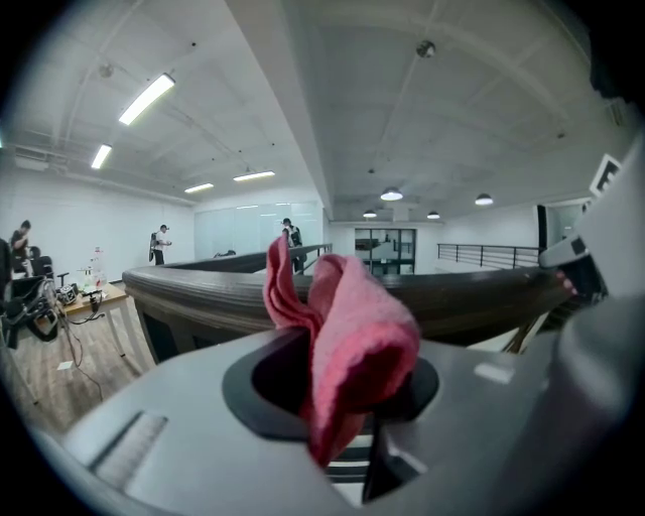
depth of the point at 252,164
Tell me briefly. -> Close to 4.16 meters.
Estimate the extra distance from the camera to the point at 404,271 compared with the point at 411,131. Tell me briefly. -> 5.07 meters behind.
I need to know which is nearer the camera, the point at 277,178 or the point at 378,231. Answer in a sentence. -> The point at 277,178 sits closer.
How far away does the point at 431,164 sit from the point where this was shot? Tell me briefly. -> Maybe 3.82 meters.
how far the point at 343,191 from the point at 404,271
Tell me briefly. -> roughly 5.45 meters
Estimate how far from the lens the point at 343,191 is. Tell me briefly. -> Roughly 6.30 meters from the viewpoint.
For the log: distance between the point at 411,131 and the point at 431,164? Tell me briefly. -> Estimated: 1.77 meters.
